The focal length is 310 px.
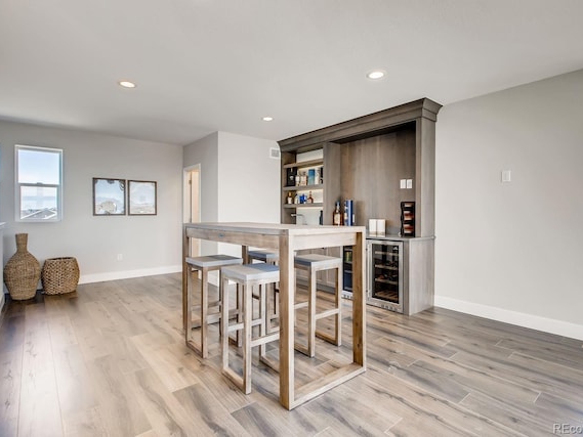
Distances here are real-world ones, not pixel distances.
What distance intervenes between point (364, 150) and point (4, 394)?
4.45 m

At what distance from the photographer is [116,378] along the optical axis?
213 cm

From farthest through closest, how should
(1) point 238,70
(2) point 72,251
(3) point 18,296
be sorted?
1. (2) point 72,251
2. (3) point 18,296
3. (1) point 238,70

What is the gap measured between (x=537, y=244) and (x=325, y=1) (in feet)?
9.54

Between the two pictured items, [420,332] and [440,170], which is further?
[440,170]

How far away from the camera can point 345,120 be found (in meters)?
4.27

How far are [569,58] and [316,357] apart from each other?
3217 millimetres

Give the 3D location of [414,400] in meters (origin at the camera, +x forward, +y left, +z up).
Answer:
(1.88, -0.74, -1.10)

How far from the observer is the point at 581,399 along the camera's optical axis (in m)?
1.90

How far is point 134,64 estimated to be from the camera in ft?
8.76

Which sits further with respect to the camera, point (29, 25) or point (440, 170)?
point (440, 170)

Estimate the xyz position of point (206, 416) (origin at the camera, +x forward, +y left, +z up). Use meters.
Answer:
(1.73, 0.47, -1.10)

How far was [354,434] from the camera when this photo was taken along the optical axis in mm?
1588

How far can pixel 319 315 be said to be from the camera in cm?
241

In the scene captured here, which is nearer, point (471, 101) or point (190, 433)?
point (190, 433)

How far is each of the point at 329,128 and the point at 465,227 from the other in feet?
7.48

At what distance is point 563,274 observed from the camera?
2877 millimetres

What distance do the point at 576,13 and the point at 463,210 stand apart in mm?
1958

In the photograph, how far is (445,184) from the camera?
368 centimetres

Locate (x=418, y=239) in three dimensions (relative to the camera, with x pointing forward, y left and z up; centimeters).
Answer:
(355, -145, -24)

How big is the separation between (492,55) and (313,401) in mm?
2929

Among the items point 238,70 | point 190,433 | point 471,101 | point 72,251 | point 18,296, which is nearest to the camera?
point 190,433

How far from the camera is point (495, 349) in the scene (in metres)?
2.58
